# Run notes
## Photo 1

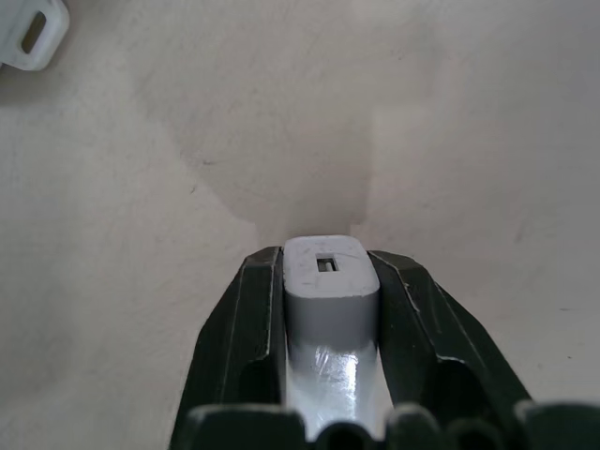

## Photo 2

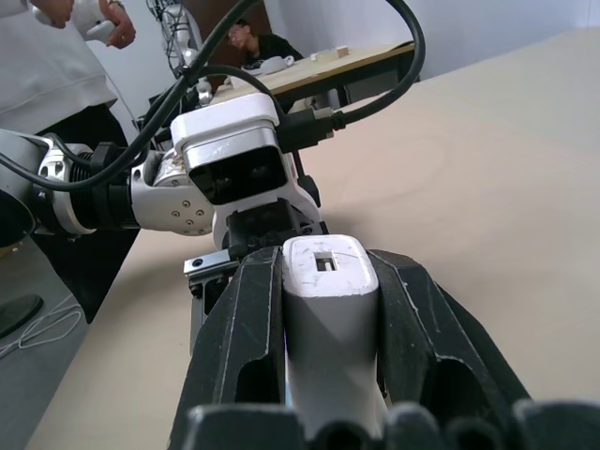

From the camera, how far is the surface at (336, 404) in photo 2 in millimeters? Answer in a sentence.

The camera sees the surface at (336, 404) in photo 2 at a depth of 90 mm.

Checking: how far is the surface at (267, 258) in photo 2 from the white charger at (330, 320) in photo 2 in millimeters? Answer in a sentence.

From the surface at (267, 258) in photo 2 to the white charger at (330, 320) in photo 2 it is 20 mm.

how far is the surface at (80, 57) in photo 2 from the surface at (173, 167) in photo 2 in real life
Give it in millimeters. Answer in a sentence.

The actual distance between the surface at (173, 167) in photo 2 and the surface at (80, 57) in photo 2 is close to 868 mm.

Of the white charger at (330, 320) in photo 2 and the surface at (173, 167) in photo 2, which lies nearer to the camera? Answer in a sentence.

Comparing how far the white charger at (330, 320) in photo 2 and the surface at (173, 167) in photo 2 are from the camera, the nearer is the white charger at (330, 320) in photo 2.

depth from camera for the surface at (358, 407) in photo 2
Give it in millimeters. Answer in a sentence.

The picture puts the surface at (358, 407) in photo 2 at a depth of 91 mm.

